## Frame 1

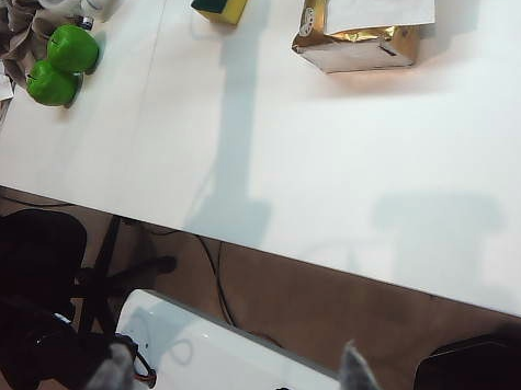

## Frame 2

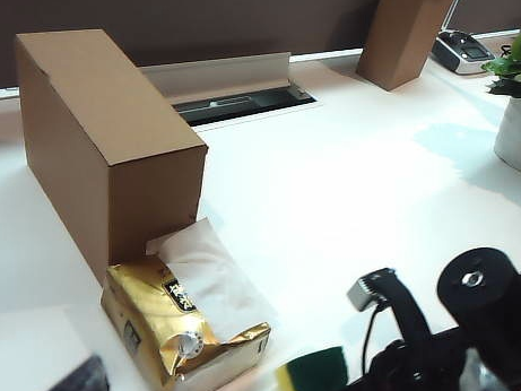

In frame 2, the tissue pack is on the left.
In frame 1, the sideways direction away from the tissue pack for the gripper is left.
